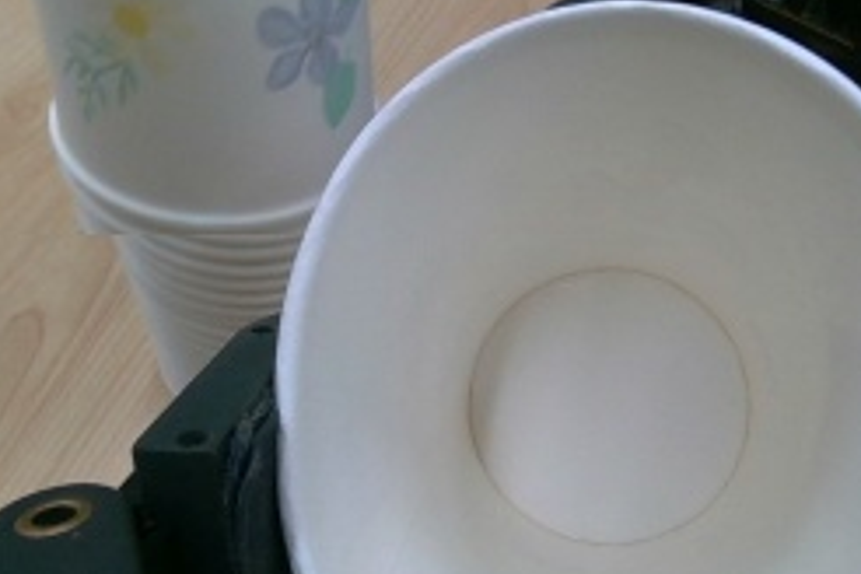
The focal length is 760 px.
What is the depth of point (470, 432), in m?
0.125
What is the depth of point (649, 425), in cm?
12.2
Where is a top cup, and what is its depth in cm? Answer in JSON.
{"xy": [204, 22], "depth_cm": 13.2}
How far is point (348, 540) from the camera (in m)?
0.084
